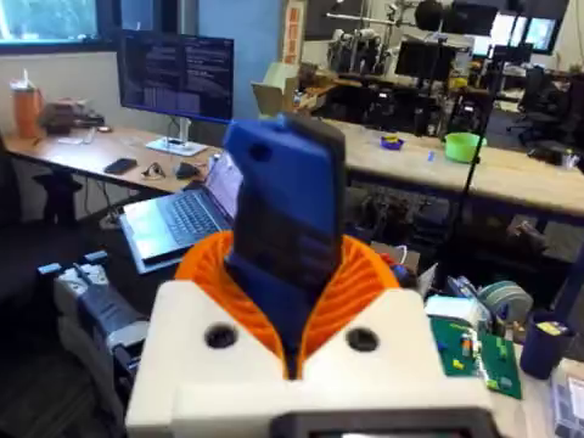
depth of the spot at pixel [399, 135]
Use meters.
Somewhere near 2.81 meters.
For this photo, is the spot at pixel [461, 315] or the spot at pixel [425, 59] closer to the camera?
The spot at pixel [461, 315] is nearer.
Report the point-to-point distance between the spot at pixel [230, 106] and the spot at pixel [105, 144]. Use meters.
I get 0.63 meters.
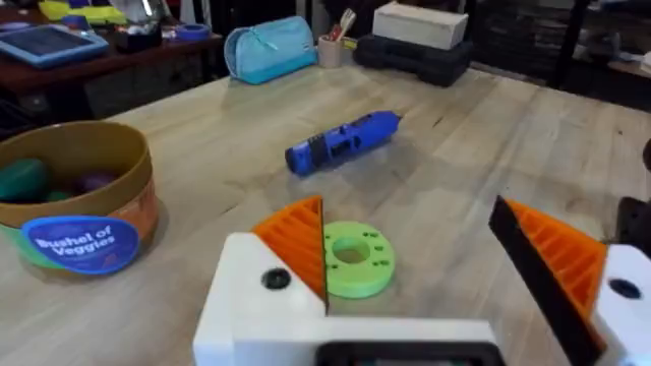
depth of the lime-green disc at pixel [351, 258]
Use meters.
Somewhere near 0.39 meters.
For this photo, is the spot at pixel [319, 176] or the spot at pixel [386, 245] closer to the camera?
The spot at pixel [386, 245] is nearer.
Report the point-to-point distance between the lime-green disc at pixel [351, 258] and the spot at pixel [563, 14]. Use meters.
I get 1.72 meters.
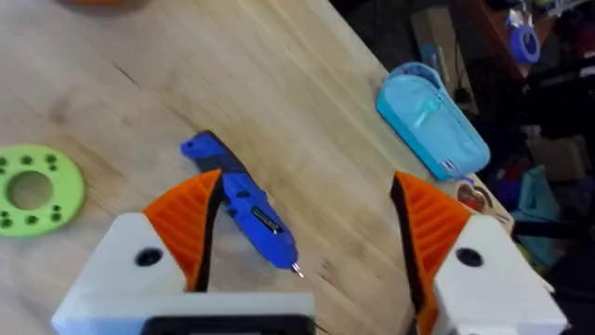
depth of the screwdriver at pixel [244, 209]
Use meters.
Somewhere near 0.42 meters.
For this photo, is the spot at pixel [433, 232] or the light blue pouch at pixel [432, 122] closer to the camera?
The spot at pixel [433, 232] is nearer.
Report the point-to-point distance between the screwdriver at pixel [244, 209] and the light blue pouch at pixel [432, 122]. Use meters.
I get 0.36 meters.
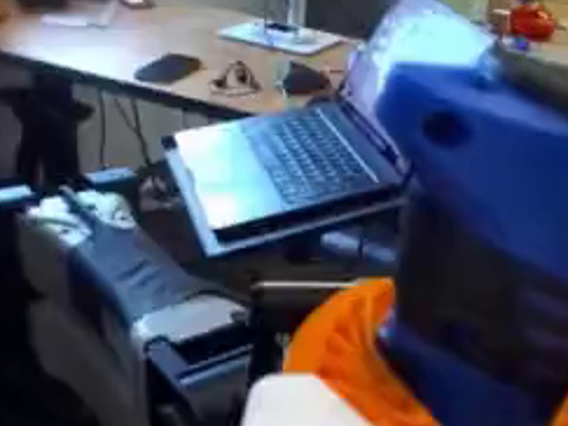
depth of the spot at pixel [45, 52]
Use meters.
Somewhere near 1.91 meters.
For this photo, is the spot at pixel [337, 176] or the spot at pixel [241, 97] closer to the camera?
The spot at pixel [337, 176] is nearer.
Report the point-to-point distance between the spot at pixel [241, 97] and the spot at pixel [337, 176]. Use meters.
I get 0.64 meters.
